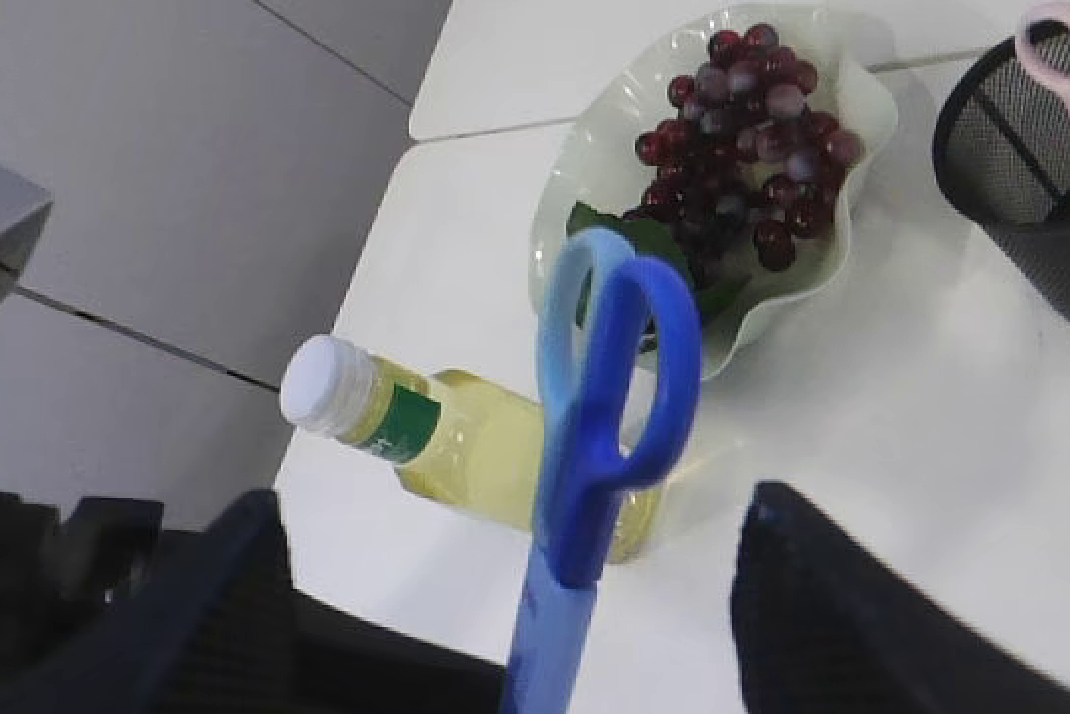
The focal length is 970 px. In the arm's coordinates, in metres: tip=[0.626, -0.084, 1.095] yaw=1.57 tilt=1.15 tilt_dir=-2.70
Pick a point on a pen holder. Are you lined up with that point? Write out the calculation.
Pen holder: at (1007, 149)
Spot straight below the gripper: right of the image
Offset right in the image ~ 0.026 m, after correcting for the viewing angle (in raw pixels, the point is left of the landing spot)
Offset up in the image ~ 0.207 m
Image right, in the arm's axes = (cos(yaw), sin(yaw)) = (cos(1.57), sin(1.57)) = (0.001, 1.000)
Image up, in the arm's axes = (-sin(yaw), cos(yaw)) = (-1.000, 0.001)
Move = offset right * image right + offset up * image up = 0.026 * (0.001, 1.000) + 0.207 * (-1.000, 0.001) = (-0.207, 0.026) m
New position = tip + move = (0.626, -0.084) + (-0.207, 0.026) = (0.419, -0.058) m
Length of the move = sqrt((-0.207)**2 + 0.026**2) = 0.209 m
Lined up (within 0.02 m)? 0.209 >= 0.02, so no
